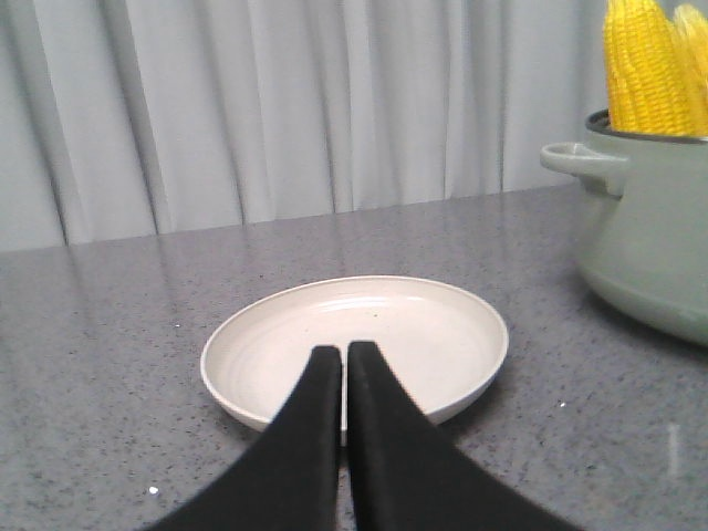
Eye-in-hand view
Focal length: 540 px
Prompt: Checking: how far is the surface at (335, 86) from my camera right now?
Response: 749 millimeters.

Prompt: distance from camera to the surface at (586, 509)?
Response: It's about 248 millimeters away.

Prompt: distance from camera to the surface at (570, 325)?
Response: Somewhere near 406 millimeters.

